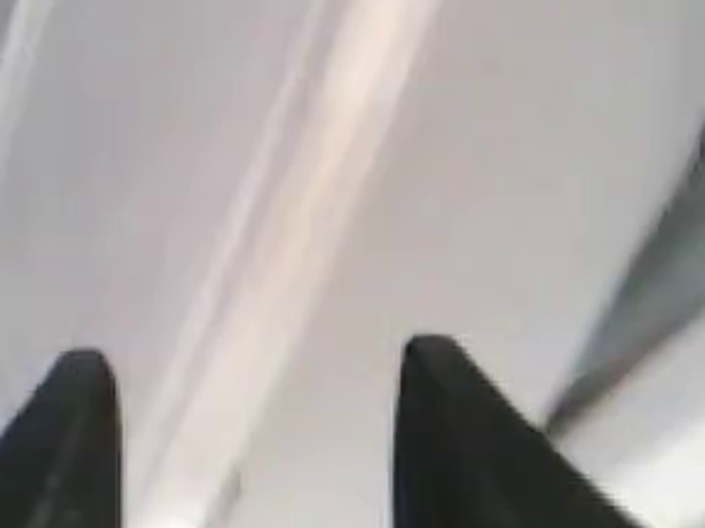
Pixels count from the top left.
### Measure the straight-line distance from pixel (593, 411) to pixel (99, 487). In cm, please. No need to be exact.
around 11 centimetres

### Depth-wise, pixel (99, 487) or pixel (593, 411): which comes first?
pixel (99, 487)

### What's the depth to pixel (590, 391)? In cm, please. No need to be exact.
around 20 centimetres

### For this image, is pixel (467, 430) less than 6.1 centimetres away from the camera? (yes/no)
no

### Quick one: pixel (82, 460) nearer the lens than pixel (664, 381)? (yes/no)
yes

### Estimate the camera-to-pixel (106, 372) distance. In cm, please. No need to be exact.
around 11 centimetres

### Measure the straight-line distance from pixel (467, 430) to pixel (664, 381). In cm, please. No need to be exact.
around 10 centimetres

